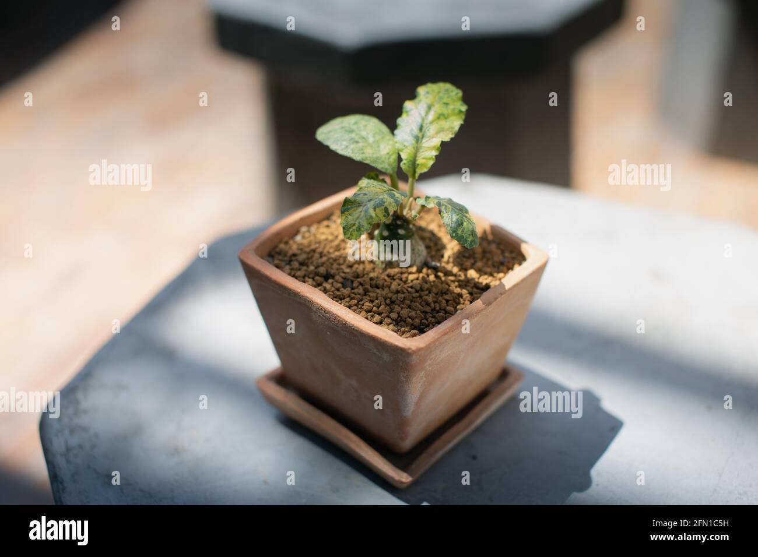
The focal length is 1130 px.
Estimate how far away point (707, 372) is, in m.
0.532
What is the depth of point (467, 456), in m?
0.499
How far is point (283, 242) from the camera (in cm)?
50.5
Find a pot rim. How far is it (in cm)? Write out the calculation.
Location: (355, 318)
Endpoints: (239, 257), (543, 264)
Size in the image = √((543 - 239)² + (264 - 257)²) = 304 px
Physical size ≈ 12.7 cm
Distance from the camera = focal length × physical size / size in the image = 1130 × 12.7 / 304 = 47.2 cm
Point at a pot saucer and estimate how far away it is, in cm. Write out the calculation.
Location: (376, 452)
Endpoints: (263, 395), (485, 418)
Size in the image = √((485 - 263)² + (418 - 395)²) = 223 px
Physical size ≈ 9.9 cm
Distance from the camera = focal length × physical size / size in the image = 1130 × 9.9 / 223 = 50.2 cm
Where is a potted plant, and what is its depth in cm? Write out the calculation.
Location: (400, 295)
Endpoints: (388, 447), (421, 86)
Size in the image = √((421 - 388)² + (447 - 86)²) = 363 px
Physical size ≈ 15.3 cm
Distance from the camera = focal length × physical size / size in the image = 1130 × 15.3 / 363 = 47.6 cm
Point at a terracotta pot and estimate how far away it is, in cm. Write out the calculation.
Location: (381, 354)
Endpoints: (265, 320), (503, 360)
Size in the image = √((503 - 265)² + (360 - 320)²) = 241 px
Physical size ≈ 10.2 cm
Distance from the camera = focal length × physical size / size in the image = 1130 × 10.2 / 241 = 47.8 cm
